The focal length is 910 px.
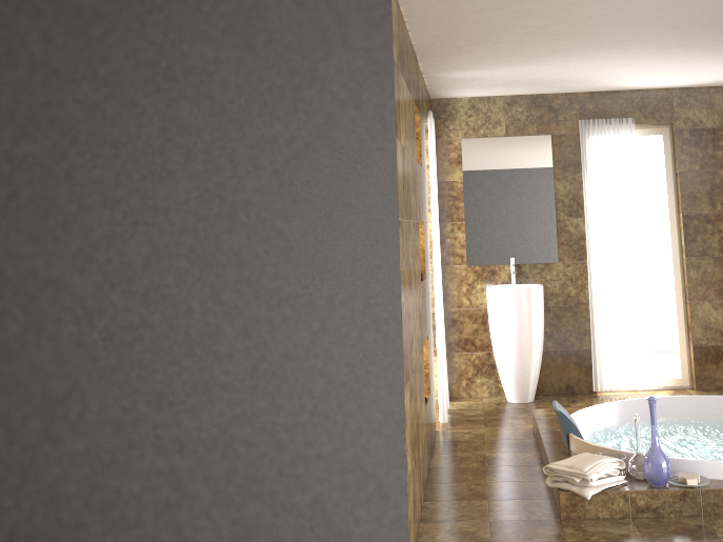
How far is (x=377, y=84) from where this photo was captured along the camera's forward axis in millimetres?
3963

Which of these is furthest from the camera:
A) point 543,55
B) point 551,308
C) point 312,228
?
point 551,308

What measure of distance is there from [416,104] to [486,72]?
1139 mm

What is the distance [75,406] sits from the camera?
4.19 metres

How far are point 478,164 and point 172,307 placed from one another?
13.6 feet

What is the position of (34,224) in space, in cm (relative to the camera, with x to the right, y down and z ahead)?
(-145, -22, 417)

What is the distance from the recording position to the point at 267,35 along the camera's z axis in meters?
4.01

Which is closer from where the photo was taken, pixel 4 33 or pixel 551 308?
pixel 4 33

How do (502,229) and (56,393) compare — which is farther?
(502,229)

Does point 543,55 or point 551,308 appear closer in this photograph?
point 543,55

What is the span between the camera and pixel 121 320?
4145mm

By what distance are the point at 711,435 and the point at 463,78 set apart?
2952 millimetres

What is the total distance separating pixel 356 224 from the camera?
400 centimetres

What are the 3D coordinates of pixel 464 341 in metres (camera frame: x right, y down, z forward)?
(0.86, 0.57, 7.78)

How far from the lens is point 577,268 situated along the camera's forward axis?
764 centimetres

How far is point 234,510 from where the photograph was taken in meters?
4.12

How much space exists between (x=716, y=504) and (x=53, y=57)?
146 inches

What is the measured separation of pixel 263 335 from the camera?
407 centimetres

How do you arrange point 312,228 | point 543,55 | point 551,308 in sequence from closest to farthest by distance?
point 312,228 < point 543,55 < point 551,308

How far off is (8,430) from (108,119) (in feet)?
4.56

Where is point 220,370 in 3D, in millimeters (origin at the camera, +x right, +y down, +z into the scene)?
(-597, 410, 4100)

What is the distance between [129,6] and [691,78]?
15.5 ft

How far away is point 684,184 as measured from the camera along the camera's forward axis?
7502 mm
